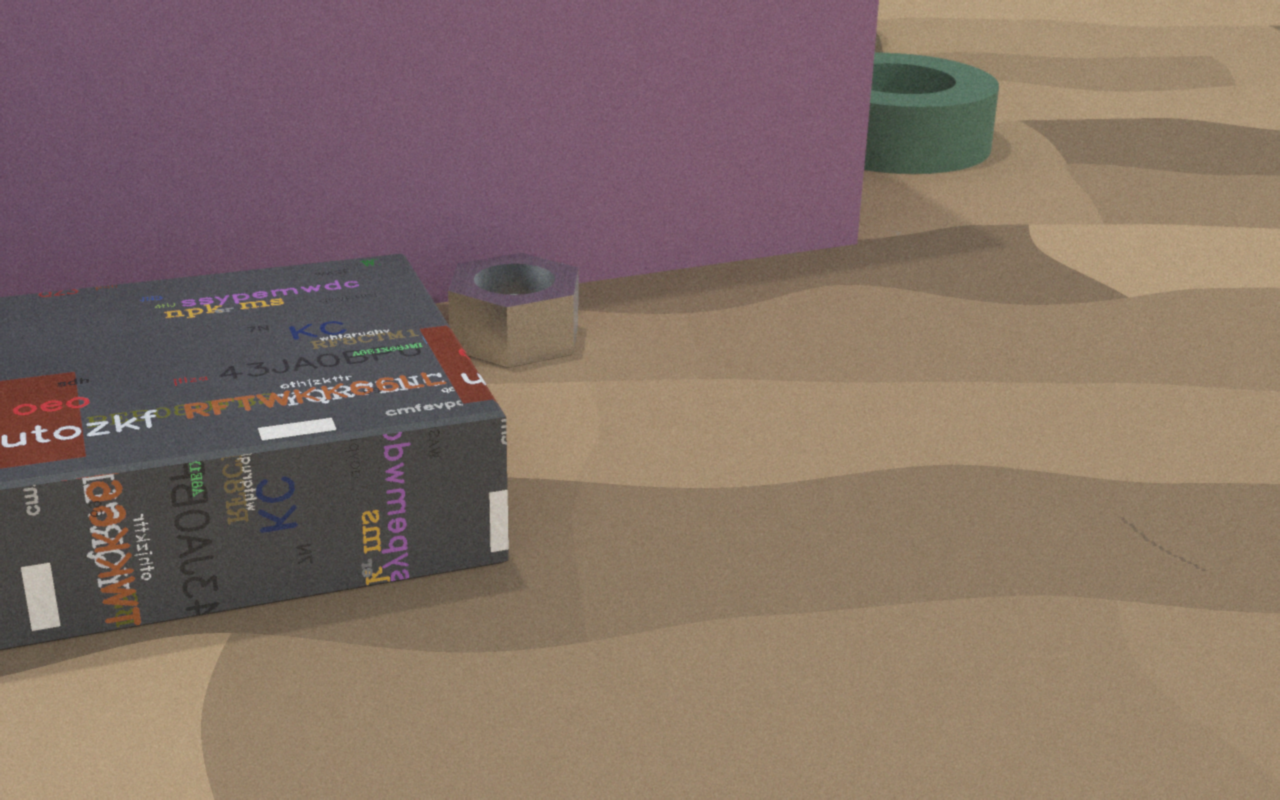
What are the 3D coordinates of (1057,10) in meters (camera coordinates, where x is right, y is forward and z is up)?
(0.160, 0.622, 0.150)

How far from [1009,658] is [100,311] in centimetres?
16.3

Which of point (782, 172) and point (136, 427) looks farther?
point (782, 172)

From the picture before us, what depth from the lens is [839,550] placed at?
270 millimetres

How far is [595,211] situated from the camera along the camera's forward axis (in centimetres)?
36.4

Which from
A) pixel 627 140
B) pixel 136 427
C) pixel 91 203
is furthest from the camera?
pixel 627 140

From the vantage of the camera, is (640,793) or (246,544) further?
(246,544)

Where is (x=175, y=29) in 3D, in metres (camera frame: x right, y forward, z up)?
(-0.089, 0.311, 0.071)

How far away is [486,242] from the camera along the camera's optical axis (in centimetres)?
35.6

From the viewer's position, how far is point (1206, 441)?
308 mm

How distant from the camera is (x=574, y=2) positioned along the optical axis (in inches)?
13.41

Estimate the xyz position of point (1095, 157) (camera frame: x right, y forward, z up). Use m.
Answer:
(0.130, 0.461, 0.069)

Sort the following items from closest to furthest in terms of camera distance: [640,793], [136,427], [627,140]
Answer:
[640,793] < [136,427] < [627,140]

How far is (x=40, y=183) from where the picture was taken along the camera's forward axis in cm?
31.3

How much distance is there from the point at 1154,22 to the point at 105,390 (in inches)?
18.55

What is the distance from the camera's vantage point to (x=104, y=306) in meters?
0.283

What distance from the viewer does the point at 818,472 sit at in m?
0.294

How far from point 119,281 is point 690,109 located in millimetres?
128

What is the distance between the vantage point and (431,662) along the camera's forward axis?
0.786ft

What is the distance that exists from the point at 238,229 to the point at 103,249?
0.027m

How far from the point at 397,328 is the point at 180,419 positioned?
0.148 feet

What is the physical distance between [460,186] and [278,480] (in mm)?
122

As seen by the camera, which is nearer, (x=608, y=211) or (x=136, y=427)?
(x=136, y=427)
